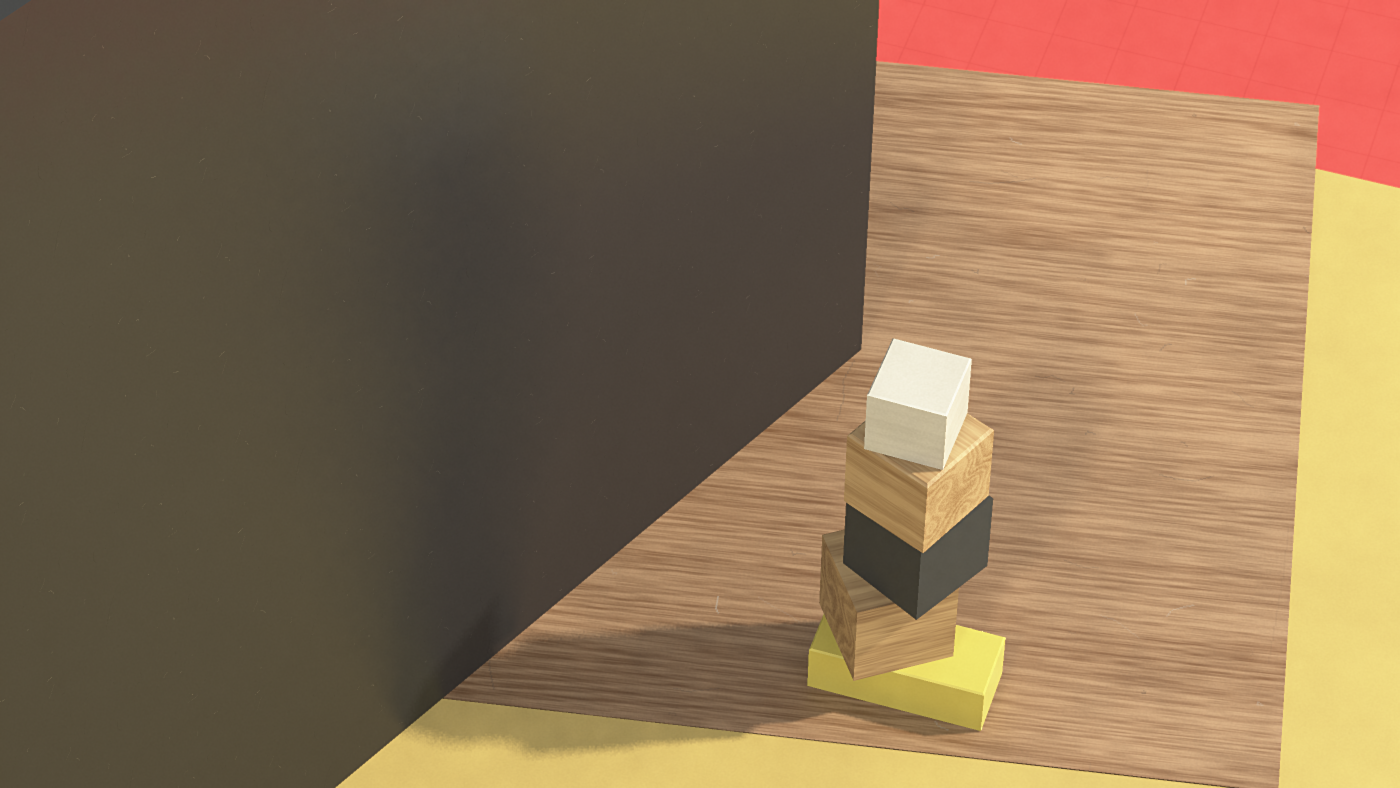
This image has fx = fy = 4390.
Guess how far the block at x=919, y=488 is from the lens.
A) 0.6 meters B) 2.9 meters C) 6.3 meters D) 1.3 meters
D) 1.3 meters
The cube at x=917, y=403 is how far from the camera?
A) 0.6 meters B) 0.9 meters C) 1.3 meters
C) 1.3 meters
How far back from the lens is the spot at pixel x=102, y=338?
A) 1.2 meters B) 0.7 meters
A) 1.2 meters
